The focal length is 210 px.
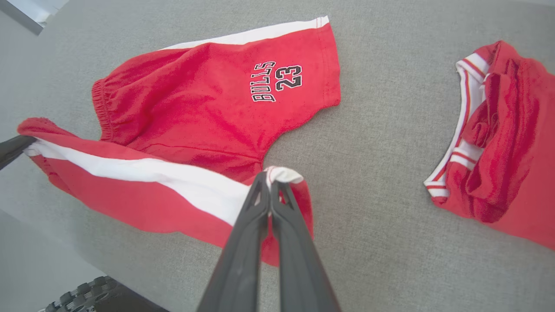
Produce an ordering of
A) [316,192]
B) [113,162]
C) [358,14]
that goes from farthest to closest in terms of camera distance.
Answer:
[358,14], [316,192], [113,162]

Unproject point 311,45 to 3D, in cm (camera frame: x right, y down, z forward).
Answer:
(4.1, -15.4, 25.4)

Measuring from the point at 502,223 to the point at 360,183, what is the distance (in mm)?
113

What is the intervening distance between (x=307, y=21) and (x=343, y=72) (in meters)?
0.092

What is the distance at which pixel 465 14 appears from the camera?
254 millimetres

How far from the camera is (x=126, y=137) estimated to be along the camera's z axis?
0.870ft

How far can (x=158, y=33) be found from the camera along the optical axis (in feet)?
1.063

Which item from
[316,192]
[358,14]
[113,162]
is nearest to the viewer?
[113,162]

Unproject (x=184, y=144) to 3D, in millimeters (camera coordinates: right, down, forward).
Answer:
(-111, -33, 251)

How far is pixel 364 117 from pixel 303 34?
132 millimetres

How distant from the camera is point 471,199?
0.579 feet

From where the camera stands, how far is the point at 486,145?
0.178 meters

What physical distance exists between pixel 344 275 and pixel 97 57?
1.580 feet

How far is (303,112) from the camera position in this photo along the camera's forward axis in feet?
0.762

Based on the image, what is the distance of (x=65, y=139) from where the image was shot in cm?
19.1

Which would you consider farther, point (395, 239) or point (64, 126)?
point (64, 126)

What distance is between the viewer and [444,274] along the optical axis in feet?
0.599

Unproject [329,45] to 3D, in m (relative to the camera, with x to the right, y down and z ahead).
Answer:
(0.062, -0.151, 0.249)

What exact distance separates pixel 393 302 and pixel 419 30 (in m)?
0.309

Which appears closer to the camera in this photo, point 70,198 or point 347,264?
point 347,264

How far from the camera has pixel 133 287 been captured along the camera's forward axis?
0.241 m

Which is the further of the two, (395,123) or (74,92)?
(74,92)

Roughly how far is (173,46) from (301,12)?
0.192m
